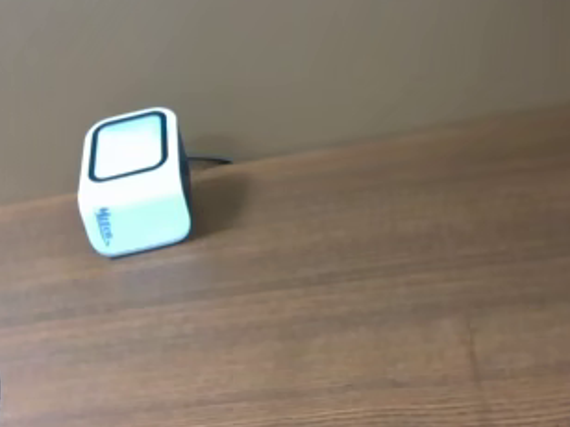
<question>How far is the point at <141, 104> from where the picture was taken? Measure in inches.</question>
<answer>Roughly 24.4 in</answer>
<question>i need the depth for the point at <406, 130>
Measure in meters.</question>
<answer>Roughly 0.623 m</answer>
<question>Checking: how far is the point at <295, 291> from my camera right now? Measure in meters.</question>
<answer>Roughly 0.430 m</answer>
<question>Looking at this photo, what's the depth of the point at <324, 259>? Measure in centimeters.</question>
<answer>Roughly 45.6 cm</answer>
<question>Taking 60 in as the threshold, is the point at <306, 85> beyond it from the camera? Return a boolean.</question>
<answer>False</answer>
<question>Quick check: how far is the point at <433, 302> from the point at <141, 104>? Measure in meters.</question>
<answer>Roughly 0.376 m</answer>
